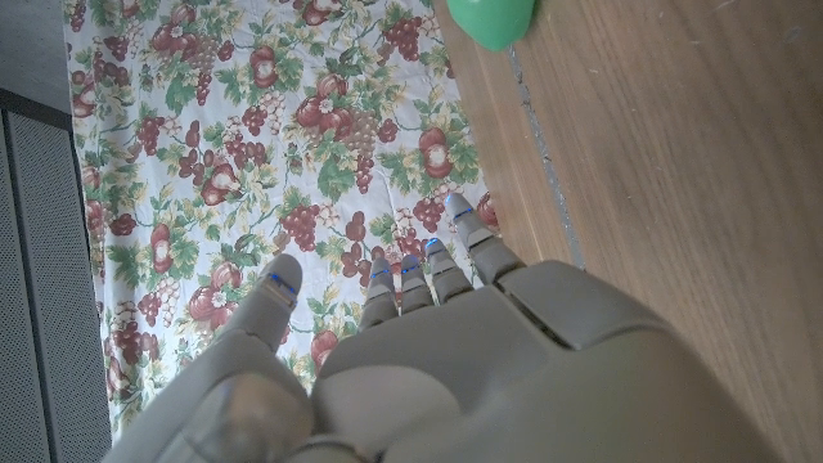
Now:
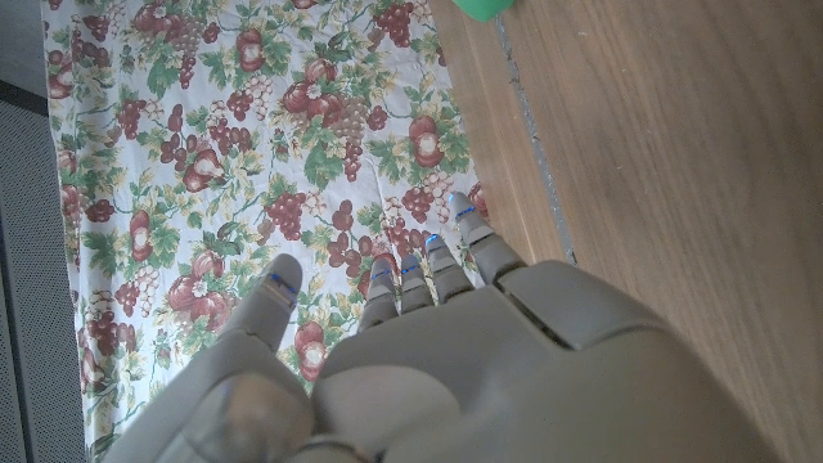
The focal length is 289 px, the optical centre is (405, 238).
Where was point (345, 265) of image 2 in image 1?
[358, 275]
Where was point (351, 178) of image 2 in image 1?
[363, 189]
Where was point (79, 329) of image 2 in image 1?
[104, 339]
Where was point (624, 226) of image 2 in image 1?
[635, 250]
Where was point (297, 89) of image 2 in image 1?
[310, 104]
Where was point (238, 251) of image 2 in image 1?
[255, 262]
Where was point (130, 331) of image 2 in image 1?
[153, 340]
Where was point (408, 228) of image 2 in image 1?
[419, 238]
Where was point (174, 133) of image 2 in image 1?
[191, 148]
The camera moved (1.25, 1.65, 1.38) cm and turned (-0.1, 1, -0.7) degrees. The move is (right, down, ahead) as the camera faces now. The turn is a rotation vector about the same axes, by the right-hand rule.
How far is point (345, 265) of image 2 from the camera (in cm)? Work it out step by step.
Same point in image 1: (358, 275)
Lens distortion: small
Corrected for the turn = (358, 275) rotated by (0.1, -1, 0.7) degrees = (352, 274)
Shift in y = 274 - 265 = 9 px, too small to triangulate
Estimated depth ~ 54.0 cm
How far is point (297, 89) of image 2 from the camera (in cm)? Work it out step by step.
Same point in image 1: (310, 104)
Lens distortion: small, but non-square pixels can throw off triangulation
Estimated depth ~ 59.2 cm
